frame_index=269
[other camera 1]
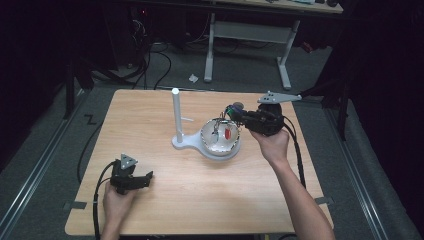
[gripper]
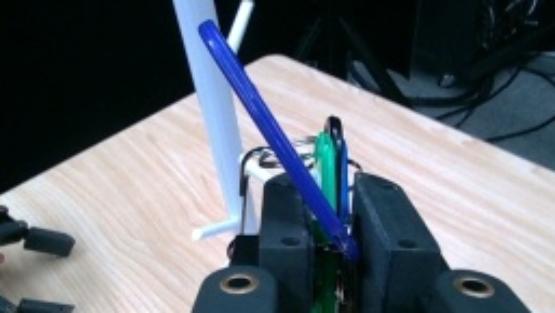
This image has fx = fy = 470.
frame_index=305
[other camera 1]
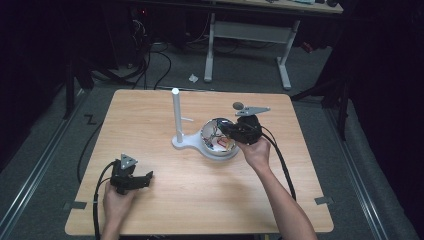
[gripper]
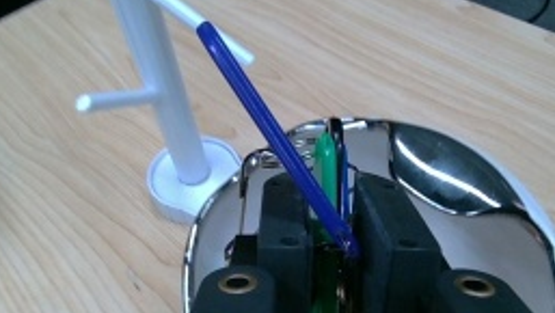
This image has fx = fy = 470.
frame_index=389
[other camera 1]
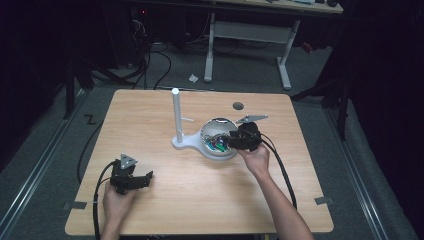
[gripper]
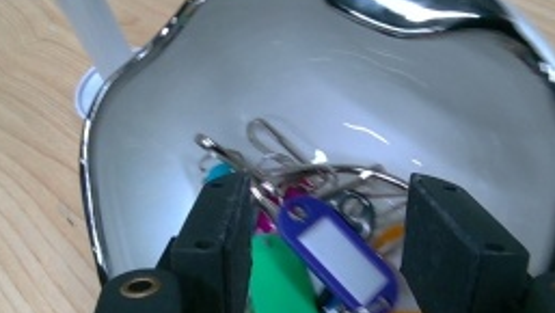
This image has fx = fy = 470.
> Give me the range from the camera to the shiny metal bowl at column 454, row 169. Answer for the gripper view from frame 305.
around 0.14 metres
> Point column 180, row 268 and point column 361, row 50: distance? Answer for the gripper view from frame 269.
around 1.08 metres
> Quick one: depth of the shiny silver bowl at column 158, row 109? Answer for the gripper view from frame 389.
around 0.16 metres
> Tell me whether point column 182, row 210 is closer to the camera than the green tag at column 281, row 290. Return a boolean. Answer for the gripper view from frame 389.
false
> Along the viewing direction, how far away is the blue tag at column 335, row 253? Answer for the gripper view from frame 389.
around 0.14 metres
